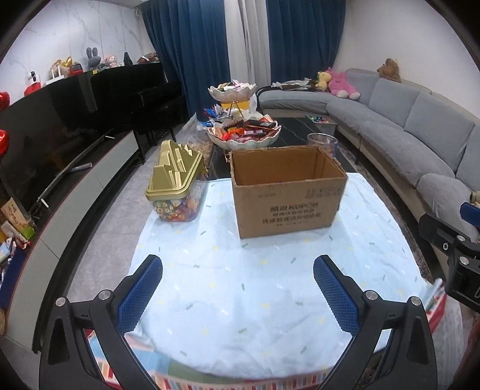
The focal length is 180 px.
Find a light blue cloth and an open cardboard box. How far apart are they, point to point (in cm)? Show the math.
Light blue cloth: pixel (240, 285), depth ~ 33.7 cm
Open cardboard box: pixel (288, 192), depth ~ 33.3 cm
Gap in the image plane ~ 20.1 cm
Depth gap = 33.7 - 33.3 = 0.4 cm
Total distance = sqrt(gap in the image plane**2 + depth gap**2) = sqrt(20.1**2 + 0.4**2) = 20.1 cm
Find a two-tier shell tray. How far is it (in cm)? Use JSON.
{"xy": [240, 132], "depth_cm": 62.7}
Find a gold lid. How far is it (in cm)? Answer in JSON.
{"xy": [177, 183], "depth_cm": 42.2}
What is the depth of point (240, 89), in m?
0.580
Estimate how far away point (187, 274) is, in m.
0.362
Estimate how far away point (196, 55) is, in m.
1.876
